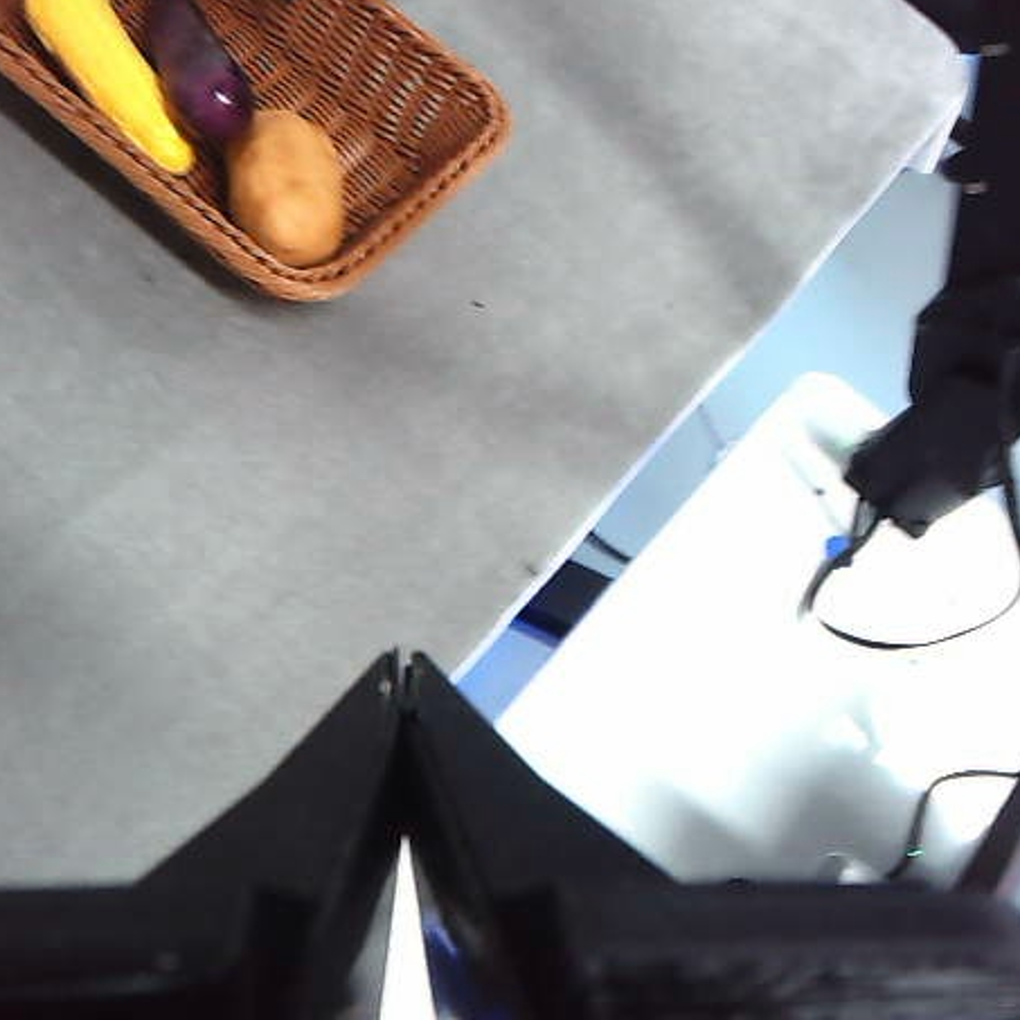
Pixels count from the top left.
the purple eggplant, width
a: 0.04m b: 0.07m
a

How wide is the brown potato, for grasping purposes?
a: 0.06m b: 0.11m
a

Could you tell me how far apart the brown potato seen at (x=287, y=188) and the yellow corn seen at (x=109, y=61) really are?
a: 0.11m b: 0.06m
a

